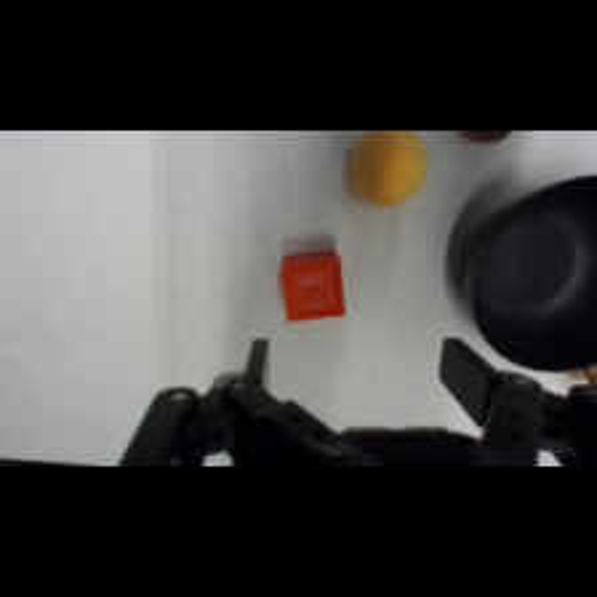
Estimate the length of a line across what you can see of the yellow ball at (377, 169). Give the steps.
Real span ~ 6.4 cm
Endpoints: (347, 169), (425, 169)
Apparent span = 425 - 347 = 78 px
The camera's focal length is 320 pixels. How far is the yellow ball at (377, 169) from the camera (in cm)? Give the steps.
Depth = focal length * real span / apparent span = 320 * 6.4 / 78 = 26.3 cm
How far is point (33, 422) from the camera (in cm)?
40.9
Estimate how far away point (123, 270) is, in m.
0.349
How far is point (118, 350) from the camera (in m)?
0.377
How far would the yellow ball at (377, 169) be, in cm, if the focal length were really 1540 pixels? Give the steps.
Depth = focal length * real span / apparent span = 1540 * 6.4 / 78 = 126.4 cm
